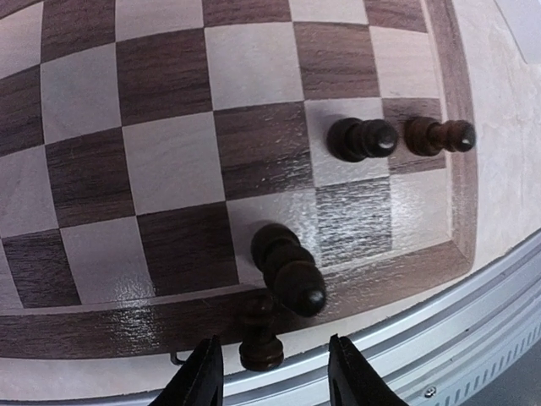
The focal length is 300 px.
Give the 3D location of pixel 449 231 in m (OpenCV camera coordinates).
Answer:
(0.080, 0.013, 0.118)

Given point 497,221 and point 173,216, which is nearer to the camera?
point 173,216

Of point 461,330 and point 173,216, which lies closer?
point 173,216

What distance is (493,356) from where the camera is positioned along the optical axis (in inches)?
6.89

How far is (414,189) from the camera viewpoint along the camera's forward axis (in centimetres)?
11.0

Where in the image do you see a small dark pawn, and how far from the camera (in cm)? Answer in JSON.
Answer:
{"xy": [260, 339], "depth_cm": 10.3}

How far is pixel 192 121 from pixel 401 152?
7.7 centimetres

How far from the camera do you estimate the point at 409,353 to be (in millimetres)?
155

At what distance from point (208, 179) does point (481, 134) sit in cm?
15.6

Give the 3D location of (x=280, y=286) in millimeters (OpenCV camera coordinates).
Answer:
(2, 19, 68)

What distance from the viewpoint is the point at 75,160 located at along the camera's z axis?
0.085 metres

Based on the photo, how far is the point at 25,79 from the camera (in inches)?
2.96

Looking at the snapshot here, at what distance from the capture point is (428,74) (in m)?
0.105

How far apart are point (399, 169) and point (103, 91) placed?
0.110 metres

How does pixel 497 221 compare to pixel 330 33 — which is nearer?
pixel 330 33

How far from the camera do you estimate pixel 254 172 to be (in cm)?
9.7

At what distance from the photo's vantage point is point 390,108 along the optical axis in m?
0.103

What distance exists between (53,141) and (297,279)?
90 millimetres
